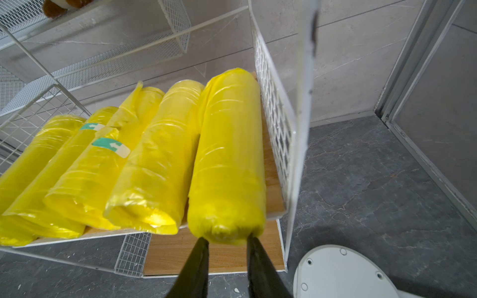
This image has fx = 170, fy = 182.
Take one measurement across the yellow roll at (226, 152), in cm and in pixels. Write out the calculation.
Physical span ≈ 12.9 cm
Edges: (226, 71), (226, 243)
Span in the image = 243 - 71 = 172 px
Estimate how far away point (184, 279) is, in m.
0.063
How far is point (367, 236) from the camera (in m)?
0.296
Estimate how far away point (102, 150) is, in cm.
13.5
